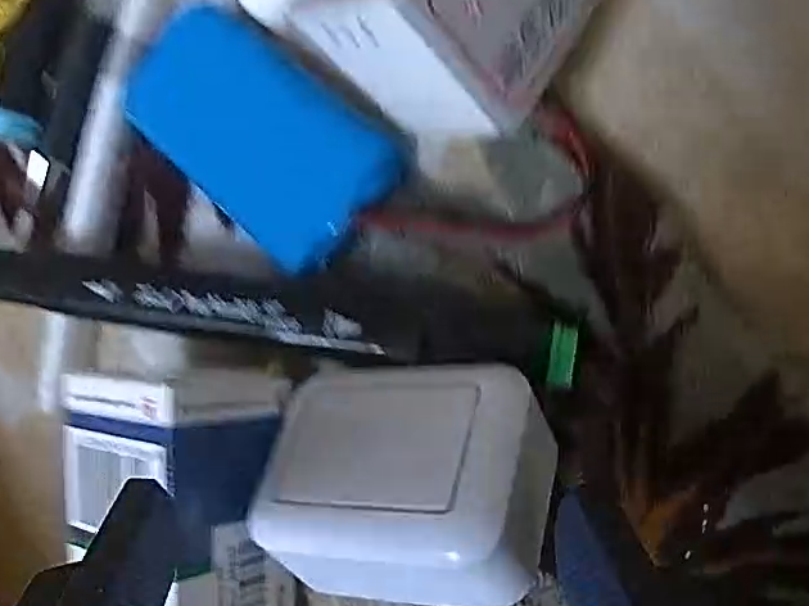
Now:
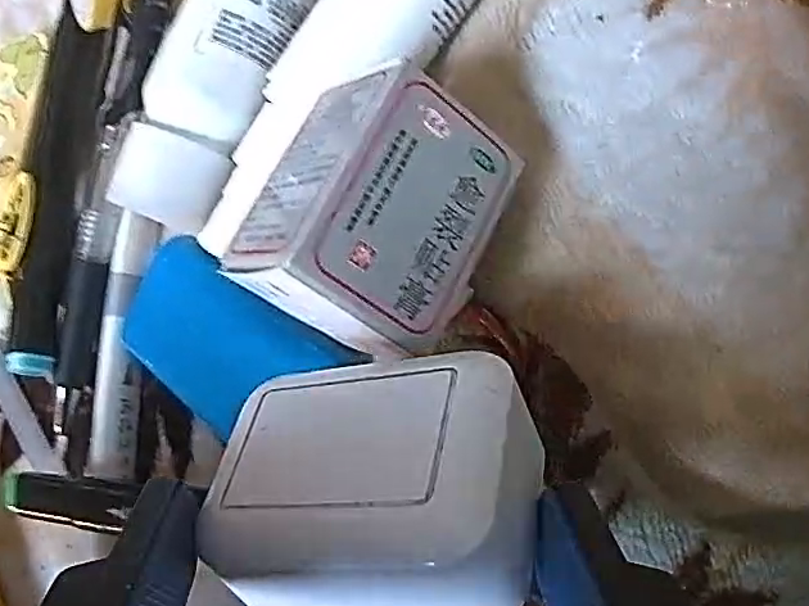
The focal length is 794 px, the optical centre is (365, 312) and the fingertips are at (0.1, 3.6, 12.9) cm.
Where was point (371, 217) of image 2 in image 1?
out of view
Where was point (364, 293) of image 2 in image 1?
[466, 44]
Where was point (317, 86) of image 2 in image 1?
out of view
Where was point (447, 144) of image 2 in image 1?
out of view
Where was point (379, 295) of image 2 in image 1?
[481, 50]
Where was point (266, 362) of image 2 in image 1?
[300, 135]
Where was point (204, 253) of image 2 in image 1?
[239, 13]
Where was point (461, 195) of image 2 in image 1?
out of view
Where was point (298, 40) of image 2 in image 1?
out of view
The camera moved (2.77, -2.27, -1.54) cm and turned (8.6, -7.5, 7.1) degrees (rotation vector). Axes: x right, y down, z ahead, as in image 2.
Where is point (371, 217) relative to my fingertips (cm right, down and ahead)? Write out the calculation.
Same point in image 1: out of view, so can't triangulate
Depth: about 13.6 cm
Right of the camera = (x - centre x) * depth / focal length = (371 - 365) * 13.6 / 794 = 0.1 cm
Down from the camera = (y - centre y) * depth / focal length = (217 - 312) * 13.6 / 794 = -1.6 cm
Offset = (right, down, depth) - fingertips = (0.1, -1.6, 13.6) - (0.1, 3.6, 12.9) = (0.0, -5.2, 0.7) cm
Between the fingers? no
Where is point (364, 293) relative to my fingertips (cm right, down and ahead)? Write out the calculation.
Same point in image 1: (466, 44)
Lens distortion: small
Corrected for the turn = (466, 44) rotated by (-8.6, 7.5, -7.1) degrees = (541, 150)
Parallax in x = 541 - 364 = 177 px
Pixels from centre = 541 - 365 = 176 px
Depth = (focal length * move right - pixels from centre * move ahead) / parallax = (794 * 2.77 - 176 * (-1.54)) / 177 = (2199.38 - (-271.04)) / 177 = 2470.42 / 177 = 14.0 cm
Right of the camera = (x - centre x) * depth / focal length = (364 - 365) * 14.0 / 794 = 0.0 cm
Down from the camera = (y - centre y) * depth / focal length = (293 - 312) * 14.0 / 794 = -0.3 cm
Offset = (right, down, depth) - fingertips = (0.0, -0.3, 14.0) - (0.1, 3.6, 12.9) = (-0.1, -3.9, 1.1) cm
Between the fingers? no
